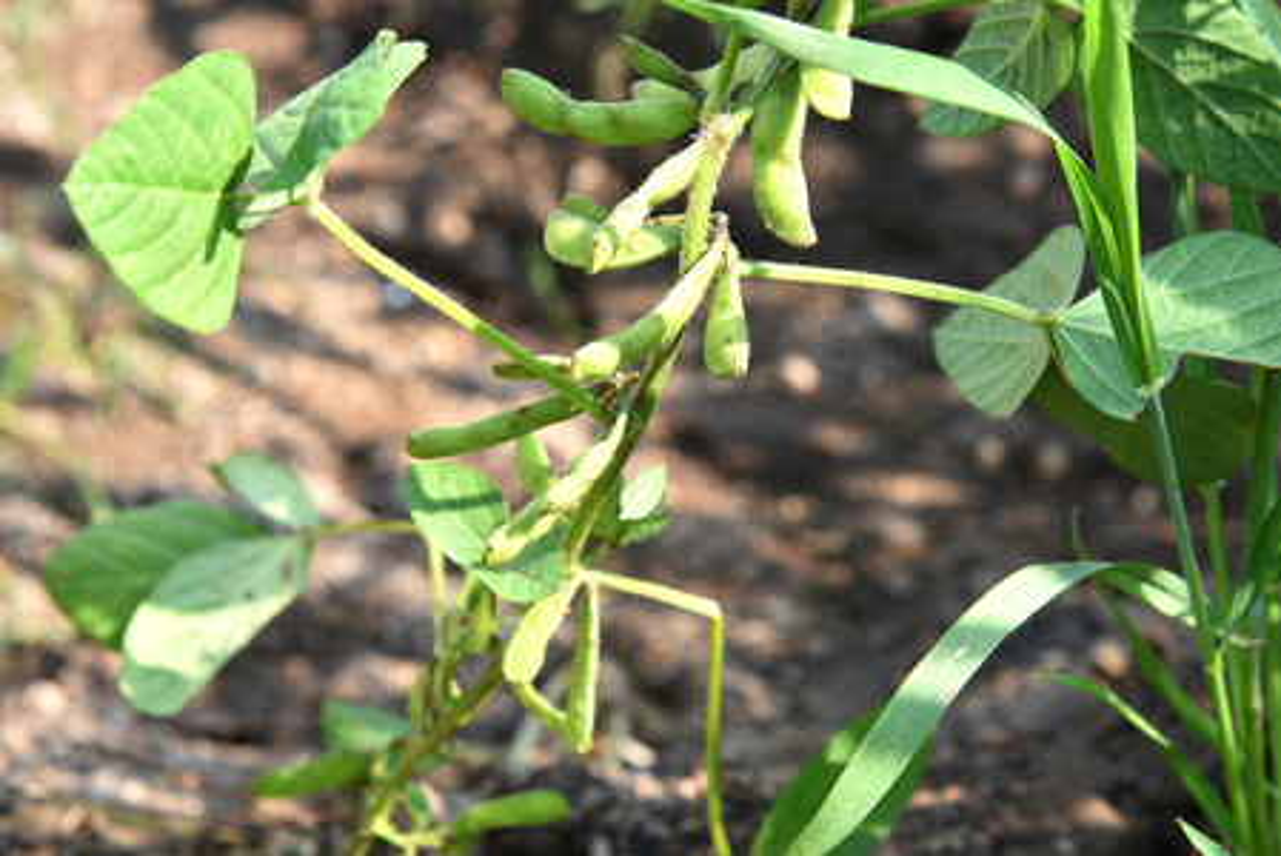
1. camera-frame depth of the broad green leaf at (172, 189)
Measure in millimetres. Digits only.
501
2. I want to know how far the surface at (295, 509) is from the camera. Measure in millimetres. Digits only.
665
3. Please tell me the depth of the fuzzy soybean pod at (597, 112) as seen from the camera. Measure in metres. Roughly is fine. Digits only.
0.52
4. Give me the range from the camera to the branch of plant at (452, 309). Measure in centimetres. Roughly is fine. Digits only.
52
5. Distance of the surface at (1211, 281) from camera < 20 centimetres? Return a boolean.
false
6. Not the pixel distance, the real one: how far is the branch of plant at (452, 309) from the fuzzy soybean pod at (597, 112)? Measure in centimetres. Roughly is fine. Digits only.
6
